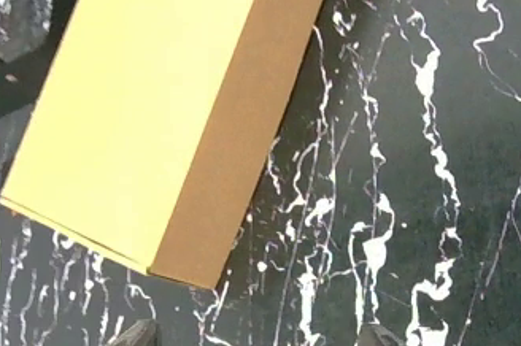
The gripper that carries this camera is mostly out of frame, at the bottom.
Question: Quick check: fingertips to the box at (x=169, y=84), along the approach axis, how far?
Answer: 26.1 cm

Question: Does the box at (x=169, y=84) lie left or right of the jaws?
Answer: Left

